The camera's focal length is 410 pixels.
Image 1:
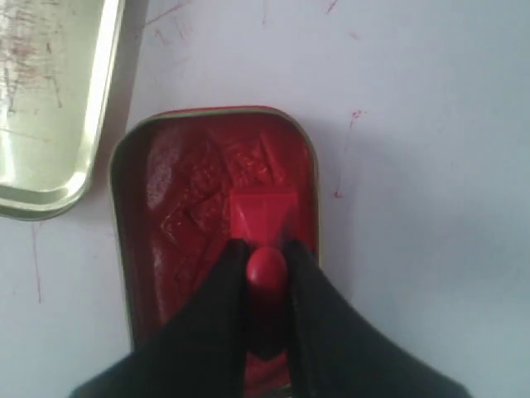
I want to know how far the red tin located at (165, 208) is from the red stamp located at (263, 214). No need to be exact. about 74 millimetres
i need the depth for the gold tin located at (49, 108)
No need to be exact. about 174 millimetres
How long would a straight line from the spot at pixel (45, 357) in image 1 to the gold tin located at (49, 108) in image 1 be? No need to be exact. about 114 millimetres
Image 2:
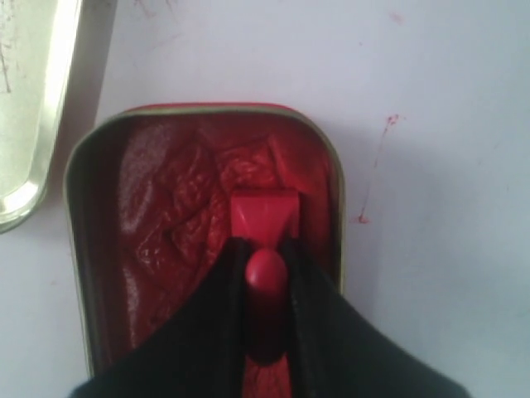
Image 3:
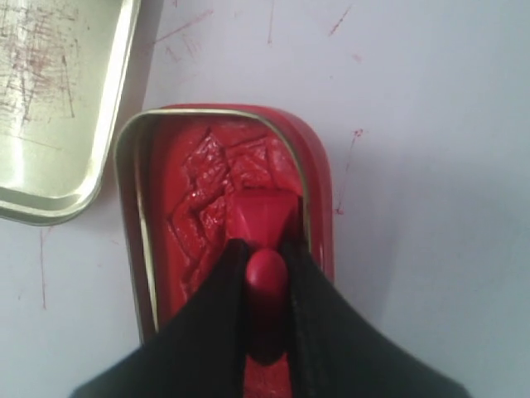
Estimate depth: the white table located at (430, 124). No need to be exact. about 187 millimetres
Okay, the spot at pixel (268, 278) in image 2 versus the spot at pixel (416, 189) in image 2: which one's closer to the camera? the spot at pixel (268, 278) in image 2
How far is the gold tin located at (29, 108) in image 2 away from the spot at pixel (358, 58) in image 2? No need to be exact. about 95 millimetres
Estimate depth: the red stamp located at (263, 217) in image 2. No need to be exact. about 115 millimetres
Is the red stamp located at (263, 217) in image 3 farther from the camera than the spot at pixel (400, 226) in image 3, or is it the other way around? the spot at pixel (400, 226) in image 3
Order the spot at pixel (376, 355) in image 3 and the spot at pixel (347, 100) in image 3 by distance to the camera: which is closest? the spot at pixel (376, 355) in image 3
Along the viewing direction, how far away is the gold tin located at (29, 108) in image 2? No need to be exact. about 117 millimetres
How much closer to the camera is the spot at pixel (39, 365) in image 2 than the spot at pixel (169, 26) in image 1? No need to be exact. 35 millimetres
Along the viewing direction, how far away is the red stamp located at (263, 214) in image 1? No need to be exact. about 114 millimetres
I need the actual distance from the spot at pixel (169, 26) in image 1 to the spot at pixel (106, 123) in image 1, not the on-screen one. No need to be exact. about 49 millimetres
